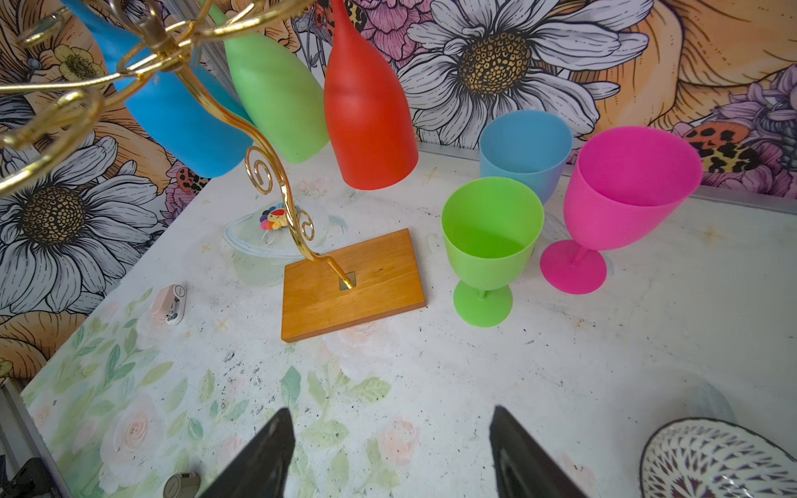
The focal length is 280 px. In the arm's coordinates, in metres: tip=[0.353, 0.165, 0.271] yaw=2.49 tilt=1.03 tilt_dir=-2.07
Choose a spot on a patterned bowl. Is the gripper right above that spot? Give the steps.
Patterned bowl: pixel (716, 461)
Going straight down, the gripper lands at: (446, 438)
Offset right in the picture: about 0.227 m
Offset up in the picture: about -0.019 m
Picture right, in the arm's axes = (cos(yaw), sin(yaw)) = (cos(2.49), sin(2.49)) = (-0.795, 0.606)
Picture up, in the arm's axes = (-sin(yaw), cos(yaw)) = (-0.606, -0.795)
Move = offset right * picture right + offset up * picture up = 0.227 * (-0.795, 0.606) + (-0.019) * (-0.606, -0.795) = (-0.169, 0.153) m
Target = tip + move = (0.353, 0.165) + (-0.169, 0.153) = (0.184, 0.318) m
Length of the move = sqrt((-0.169)^2 + 0.153^2) = 0.228 m
Lined up (within 0.02 m)? 0.228 >= 0.02, so no
